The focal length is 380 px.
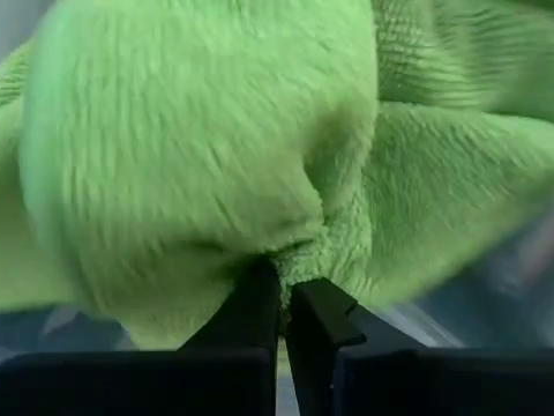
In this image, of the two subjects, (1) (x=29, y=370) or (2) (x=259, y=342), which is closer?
(1) (x=29, y=370)

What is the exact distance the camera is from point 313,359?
2.85 inches

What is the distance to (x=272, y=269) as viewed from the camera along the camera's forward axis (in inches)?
3.66

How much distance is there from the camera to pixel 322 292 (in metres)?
0.081

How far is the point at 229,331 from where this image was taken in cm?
6.3

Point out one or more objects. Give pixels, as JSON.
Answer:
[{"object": "green towel", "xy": [305, 250]}]

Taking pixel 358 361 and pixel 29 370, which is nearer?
pixel 29 370

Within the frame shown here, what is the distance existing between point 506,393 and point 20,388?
4.6 cm

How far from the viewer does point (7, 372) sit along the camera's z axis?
0.106ft

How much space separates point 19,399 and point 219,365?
0.064 ft

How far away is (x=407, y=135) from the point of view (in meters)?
0.125

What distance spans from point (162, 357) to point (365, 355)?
1.27 inches

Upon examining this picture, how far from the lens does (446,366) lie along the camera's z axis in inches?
1.40

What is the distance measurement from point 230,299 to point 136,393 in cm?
4.2

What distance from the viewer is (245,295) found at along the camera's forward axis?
0.078m

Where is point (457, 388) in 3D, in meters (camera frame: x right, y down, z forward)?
(0.017, 0.017, 0.036)

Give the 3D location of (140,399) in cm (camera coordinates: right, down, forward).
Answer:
(-1.3, 1.8, 3.4)
